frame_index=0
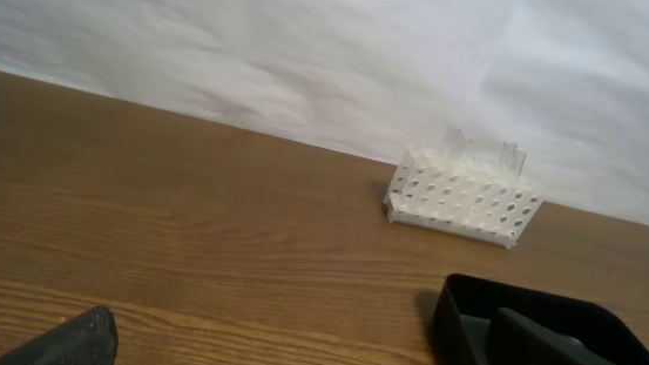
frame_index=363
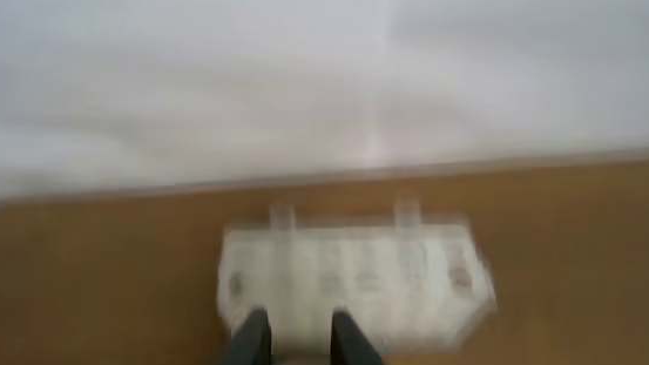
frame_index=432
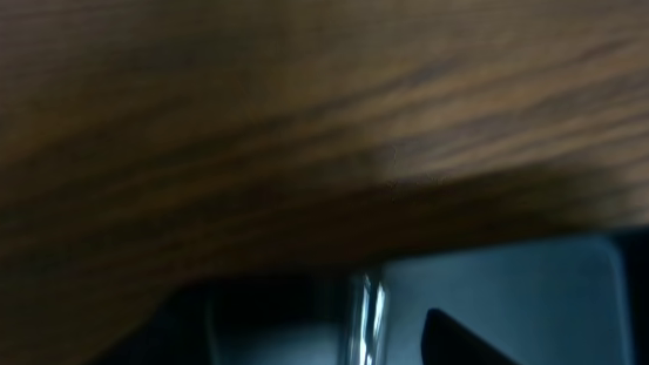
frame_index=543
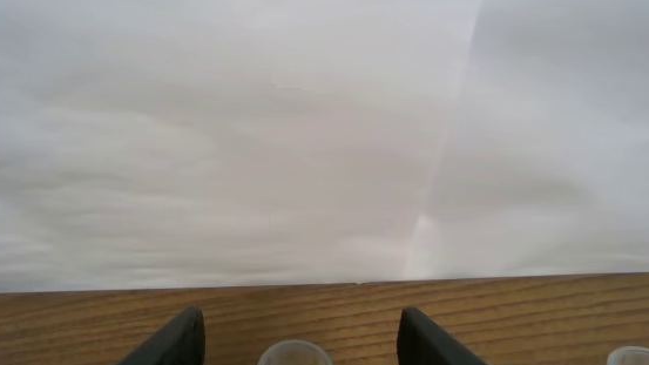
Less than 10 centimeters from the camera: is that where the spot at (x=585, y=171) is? No.
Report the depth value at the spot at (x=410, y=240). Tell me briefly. 26.4 centimeters.
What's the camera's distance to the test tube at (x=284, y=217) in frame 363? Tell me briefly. That's 39.5 centimeters.
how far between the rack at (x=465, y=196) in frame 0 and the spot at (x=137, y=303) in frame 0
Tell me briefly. Straight line: 40.0 centimeters.
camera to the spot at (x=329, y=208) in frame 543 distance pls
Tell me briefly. Depth: 24.0 centimeters.
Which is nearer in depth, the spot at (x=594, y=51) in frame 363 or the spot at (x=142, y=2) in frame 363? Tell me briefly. The spot at (x=142, y=2) in frame 363, it seems.
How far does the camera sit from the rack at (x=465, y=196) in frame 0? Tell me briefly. Around 50.4 centimeters.
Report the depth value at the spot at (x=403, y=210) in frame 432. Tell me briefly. That's 15.5 centimeters.
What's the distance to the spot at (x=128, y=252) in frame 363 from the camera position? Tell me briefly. 36.8 centimeters, roughly.
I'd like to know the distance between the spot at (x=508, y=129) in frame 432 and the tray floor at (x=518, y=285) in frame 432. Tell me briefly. They're about 6.4 centimeters apart.
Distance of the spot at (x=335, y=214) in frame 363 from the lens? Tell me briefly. That's 39.8 centimeters.
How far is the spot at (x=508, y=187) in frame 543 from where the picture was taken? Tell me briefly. Estimated at 24.9 centimeters.
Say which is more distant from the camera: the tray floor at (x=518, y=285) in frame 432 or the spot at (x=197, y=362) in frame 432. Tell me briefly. The tray floor at (x=518, y=285) in frame 432.
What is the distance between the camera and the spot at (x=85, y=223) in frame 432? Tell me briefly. Looks like 14.5 centimeters.
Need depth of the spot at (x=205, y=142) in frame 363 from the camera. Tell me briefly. Estimated at 39.4 centimeters.
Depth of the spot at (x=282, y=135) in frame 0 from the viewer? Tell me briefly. Maybe 64.2 centimeters.
